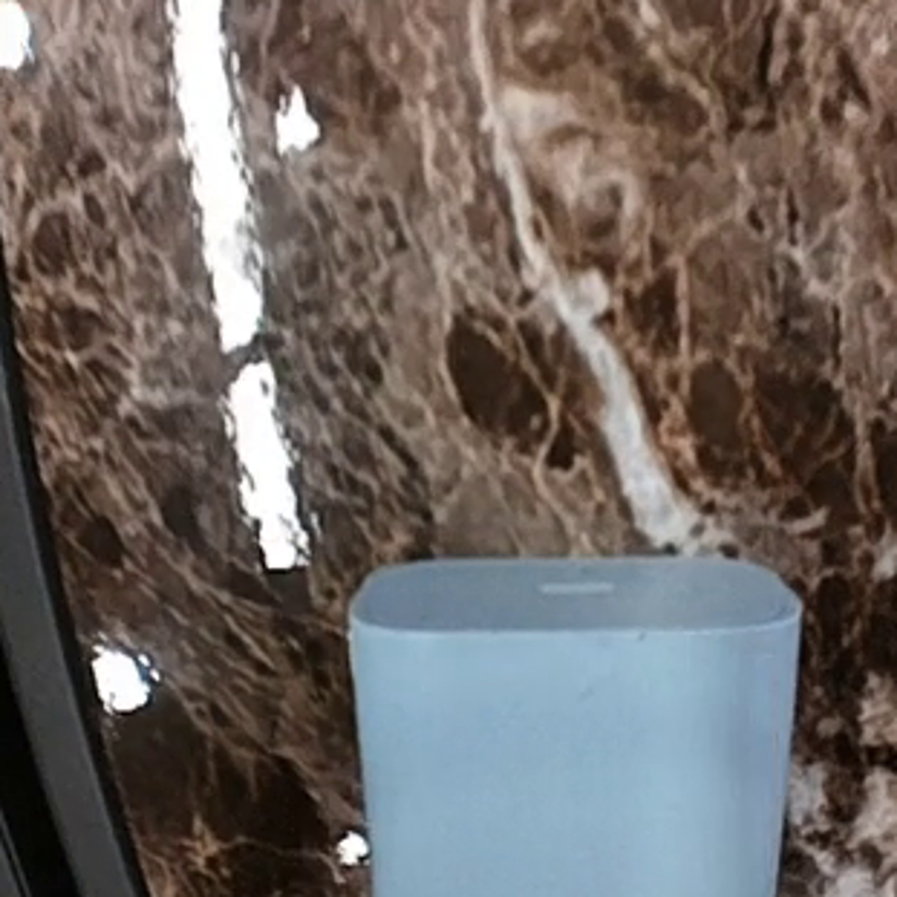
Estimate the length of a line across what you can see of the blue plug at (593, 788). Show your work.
Real size ≈ 3.9 cm
Opposite edges: (364, 788), (785, 788)
Size in the image = 785 − 364 = 421 px
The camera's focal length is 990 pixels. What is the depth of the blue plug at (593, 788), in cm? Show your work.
Distance from the camera = focal length × real size ÷ size in the image = 990 × 3.9 ÷ 421 = 9.2 cm
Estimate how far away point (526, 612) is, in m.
0.09
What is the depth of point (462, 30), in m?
0.10
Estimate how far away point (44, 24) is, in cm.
10.0
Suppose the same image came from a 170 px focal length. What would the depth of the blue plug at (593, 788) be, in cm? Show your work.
Distance from the camera = focal length × real size ÷ size in the image = 170 × 3.9 ÷ 421 = 1.6 cm
